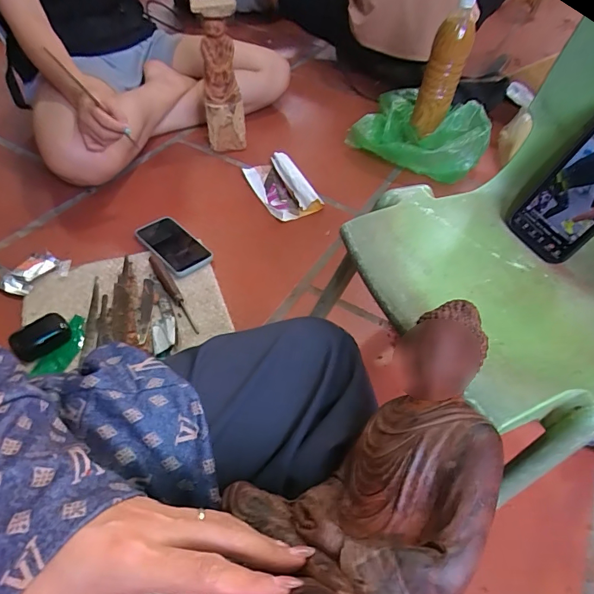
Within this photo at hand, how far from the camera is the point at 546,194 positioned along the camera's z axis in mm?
458

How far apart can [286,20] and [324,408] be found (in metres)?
1.34

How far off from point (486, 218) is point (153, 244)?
561mm

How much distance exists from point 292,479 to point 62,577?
189 mm

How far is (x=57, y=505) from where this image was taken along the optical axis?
0.22m

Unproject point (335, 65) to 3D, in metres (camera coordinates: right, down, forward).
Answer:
(0.123, -0.731, 1.321)

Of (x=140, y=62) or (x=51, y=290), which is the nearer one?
(x=51, y=290)

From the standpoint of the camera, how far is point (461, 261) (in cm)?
44.5

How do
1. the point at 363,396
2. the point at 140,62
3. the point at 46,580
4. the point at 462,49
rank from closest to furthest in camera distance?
the point at 46,580, the point at 363,396, the point at 462,49, the point at 140,62

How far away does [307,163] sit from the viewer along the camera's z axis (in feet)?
3.43

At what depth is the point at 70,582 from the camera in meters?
0.20

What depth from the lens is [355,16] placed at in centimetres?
108.0

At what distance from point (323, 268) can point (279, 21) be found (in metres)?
1.02

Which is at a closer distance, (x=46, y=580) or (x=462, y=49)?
(x=46, y=580)

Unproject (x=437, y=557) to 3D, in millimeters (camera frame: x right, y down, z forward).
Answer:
(79, 147, 233)

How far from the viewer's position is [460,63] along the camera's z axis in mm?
877

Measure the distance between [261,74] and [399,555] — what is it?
3.429 ft

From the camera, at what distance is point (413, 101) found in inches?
41.84

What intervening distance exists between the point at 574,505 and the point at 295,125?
0.95 metres

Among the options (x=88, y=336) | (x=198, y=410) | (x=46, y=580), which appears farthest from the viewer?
(x=88, y=336)

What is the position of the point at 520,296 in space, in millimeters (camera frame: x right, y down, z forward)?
(229, -1, 423)

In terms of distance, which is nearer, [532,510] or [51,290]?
[532,510]

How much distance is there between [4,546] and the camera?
0.21 metres
